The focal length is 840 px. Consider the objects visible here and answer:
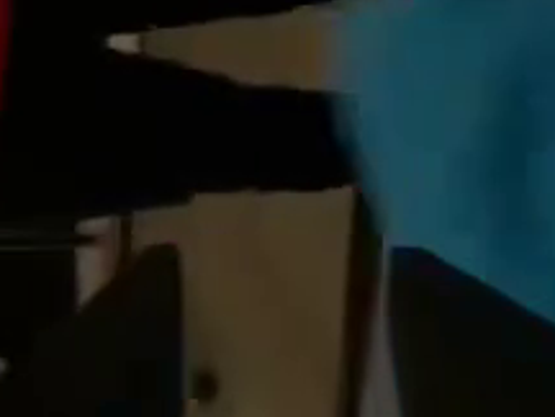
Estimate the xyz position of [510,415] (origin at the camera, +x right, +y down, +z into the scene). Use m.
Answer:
(0.019, 0.017, 0.075)

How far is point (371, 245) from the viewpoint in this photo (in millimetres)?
316

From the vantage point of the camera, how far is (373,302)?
0.314 m

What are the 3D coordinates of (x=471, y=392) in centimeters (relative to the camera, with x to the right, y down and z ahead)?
(1.8, 1.7, 8.2)

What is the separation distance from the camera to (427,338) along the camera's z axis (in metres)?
0.091

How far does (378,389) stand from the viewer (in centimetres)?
31.2

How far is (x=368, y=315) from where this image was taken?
1.042ft

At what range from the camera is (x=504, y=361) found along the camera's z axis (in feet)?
0.250

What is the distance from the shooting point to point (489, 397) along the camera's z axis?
7.8 centimetres

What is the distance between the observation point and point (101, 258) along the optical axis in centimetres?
242.0

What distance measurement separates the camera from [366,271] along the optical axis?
32.0 cm
